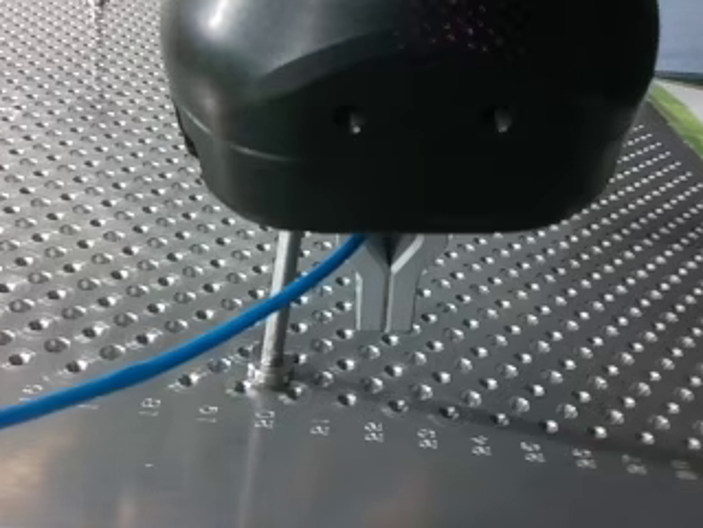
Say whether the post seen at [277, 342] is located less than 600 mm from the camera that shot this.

yes

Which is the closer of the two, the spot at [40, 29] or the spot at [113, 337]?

the spot at [113, 337]

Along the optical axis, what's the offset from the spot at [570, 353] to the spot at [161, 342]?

approximately -45 mm

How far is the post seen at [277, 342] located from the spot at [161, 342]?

approximately 50 mm

